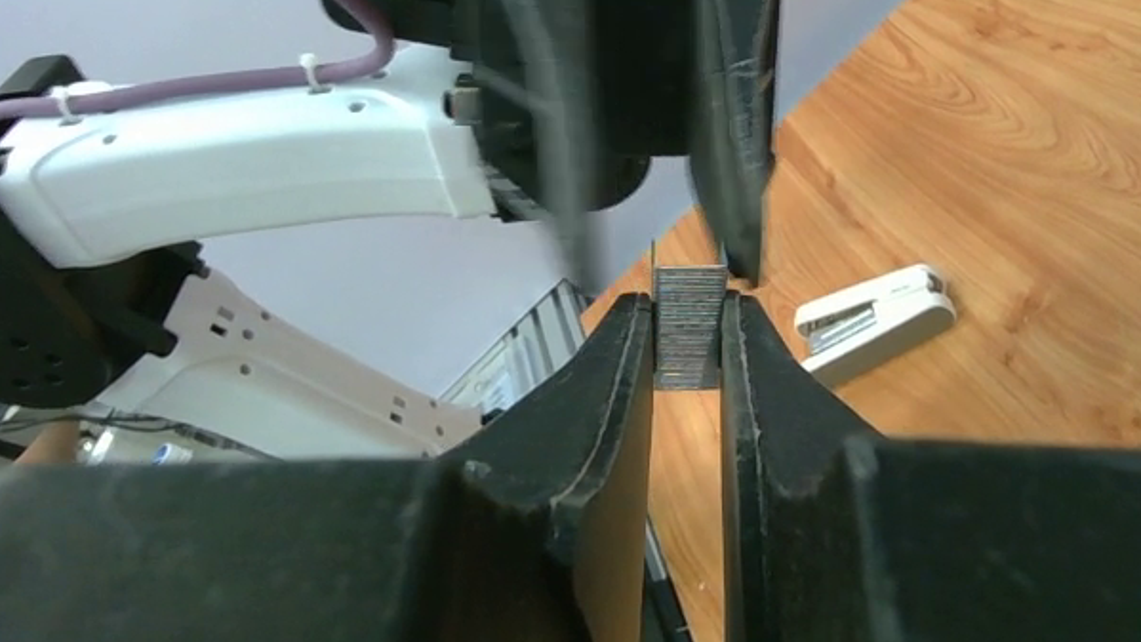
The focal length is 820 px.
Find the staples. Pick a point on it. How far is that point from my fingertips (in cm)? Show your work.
Where the fingertips would meet: pixel (650, 313), depth ≈ 14.9 cm
Staples: pixel (688, 326), depth ≈ 13.8 cm
Forward = object depth - fingertip depth = 13.8 - 14.9 = -1.1 cm
Right of the fingertips ≈ 0.7 cm
Down from the fingertips ≈ 0.1 cm
Straight-line distance = sqrt(forward^2 + right^2 + down^2) = sqrt((-1.1)^2 + 0.7^2 + 0.1^2) = 1.3 cm
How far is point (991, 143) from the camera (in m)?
0.567
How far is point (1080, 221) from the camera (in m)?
0.487
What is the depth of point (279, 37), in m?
0.638
